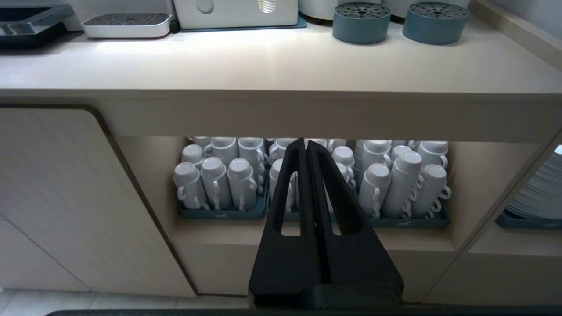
By my estimate, the surface at (532,143) is 54.0 cm from the camera.
The real-world distance between the surface at (532,143) and the surface at (460,160) is approximately 24.0 cm.
The picture puts the surface at (121,228) at a depth of 76.8 cm.
The surface at (460,160) is at a depth of 77.7 cm.
From the viewpoint of this photo, the surface at (415,187) is 76.9 cm away.
From the surface at (185,156) to the surface at (167,226) it is 20.8 cm.
The surface at (185,156) is at a depth of 84.7 cm.
By my estimate, the surface at (167,226) is 82.0 cm from the camera.
